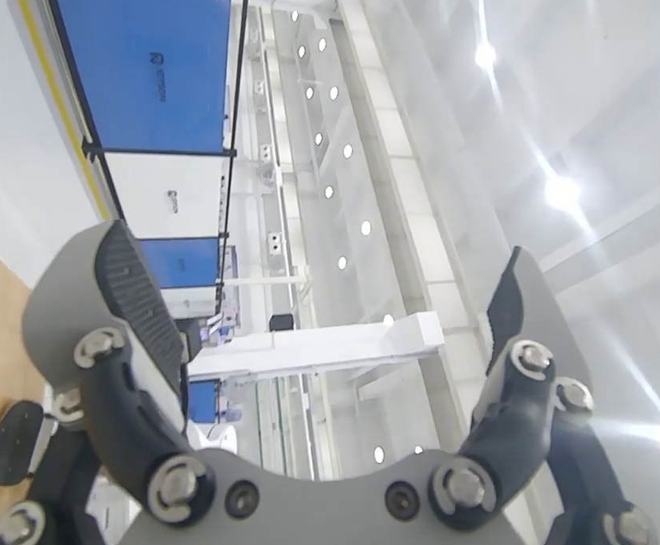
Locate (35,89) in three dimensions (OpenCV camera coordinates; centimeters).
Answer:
(-166.6, -102.0, 194.6)

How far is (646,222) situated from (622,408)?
6.000 ft

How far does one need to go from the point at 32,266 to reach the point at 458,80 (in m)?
5.711

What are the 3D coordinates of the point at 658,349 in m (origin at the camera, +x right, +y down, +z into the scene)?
(2.993, 0.714, 3.458)

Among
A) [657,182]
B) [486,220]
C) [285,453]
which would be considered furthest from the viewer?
[285,453]

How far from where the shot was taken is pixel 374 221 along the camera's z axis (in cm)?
634.4

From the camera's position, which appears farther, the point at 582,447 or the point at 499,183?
the point at 499,183

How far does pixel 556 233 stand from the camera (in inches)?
177.11

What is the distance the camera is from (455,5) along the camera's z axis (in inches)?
205.95

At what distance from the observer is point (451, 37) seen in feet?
17.704

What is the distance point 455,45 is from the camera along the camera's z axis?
537.2 cm

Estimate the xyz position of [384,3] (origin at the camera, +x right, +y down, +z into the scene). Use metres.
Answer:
(0.980, -4.757, 6.222)

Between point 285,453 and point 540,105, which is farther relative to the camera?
point 285,453

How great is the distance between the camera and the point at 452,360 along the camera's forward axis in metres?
5.189

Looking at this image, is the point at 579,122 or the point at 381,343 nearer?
the point at 579,122

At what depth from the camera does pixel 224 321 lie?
21.045 ft

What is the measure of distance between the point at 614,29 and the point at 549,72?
2.555 feet

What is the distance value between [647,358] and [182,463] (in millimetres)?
4636

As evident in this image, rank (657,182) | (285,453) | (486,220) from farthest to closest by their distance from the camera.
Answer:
(285,453) > (486,220) > (657,182)

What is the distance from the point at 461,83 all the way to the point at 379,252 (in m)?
2.857

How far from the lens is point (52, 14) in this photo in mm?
1862

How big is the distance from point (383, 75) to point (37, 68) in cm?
560.1

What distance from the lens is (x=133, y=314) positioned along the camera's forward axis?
3.53 inches
